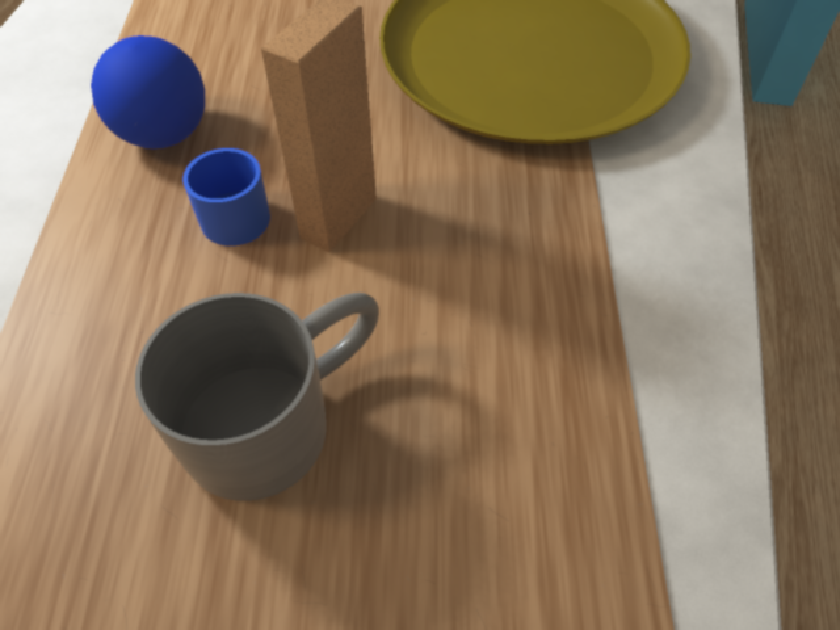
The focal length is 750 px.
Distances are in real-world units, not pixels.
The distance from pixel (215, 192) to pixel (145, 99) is 0.065 m.
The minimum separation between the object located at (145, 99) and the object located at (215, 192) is 0.039 m.
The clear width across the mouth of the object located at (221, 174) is 0.038 m.
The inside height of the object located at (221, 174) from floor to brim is 0.032 m.
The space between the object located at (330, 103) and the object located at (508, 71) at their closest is 0.067 m.
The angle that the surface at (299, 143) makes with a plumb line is 0°.
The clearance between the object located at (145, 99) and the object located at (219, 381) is 0.160 m.
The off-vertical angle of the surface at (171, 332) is 1°.
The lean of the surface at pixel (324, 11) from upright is 90°.
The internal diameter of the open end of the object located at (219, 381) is 0.070 m.
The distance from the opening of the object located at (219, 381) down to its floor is 0.059 m.
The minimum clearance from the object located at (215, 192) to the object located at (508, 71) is 0.116 m.
